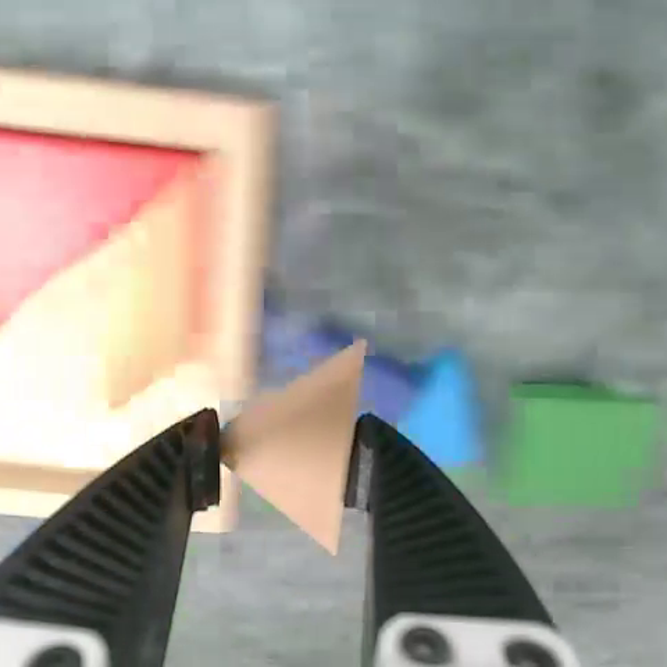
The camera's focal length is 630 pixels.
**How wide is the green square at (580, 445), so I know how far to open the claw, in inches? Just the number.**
1.7

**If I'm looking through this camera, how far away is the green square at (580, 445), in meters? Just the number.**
0.169

